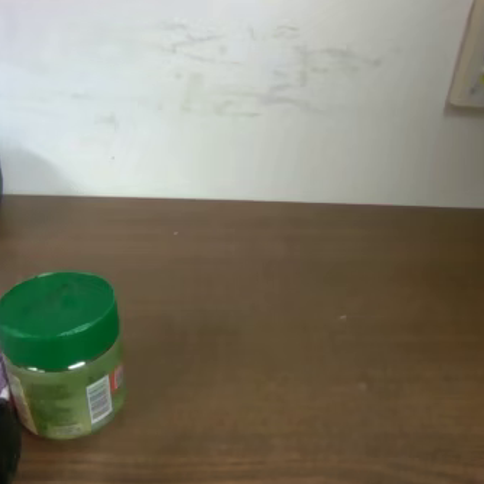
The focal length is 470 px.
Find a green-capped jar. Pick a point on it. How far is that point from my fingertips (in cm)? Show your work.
Where the fingertips would meet: at (248, 425), depth ≈ 9.5 cm
Green-capped jar: at (58, 307), depth ≈ 26.7 cm
Forward = object depth - fingertip depth = 26.7 - 9.5 = 17.2 cm
Right of the fingertips ≈ -10.8 cm
Down from the fingertips ≈ -0.4 cm
Straight-line distance = sqrt(forward^2 + right^2 + down^2) = sqrt(17.2^2 + (-10.8)^2 + (-0.4)^2) = 20.3 cm
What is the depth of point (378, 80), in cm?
58.5
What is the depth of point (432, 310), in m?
0.443
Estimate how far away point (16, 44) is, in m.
0.523
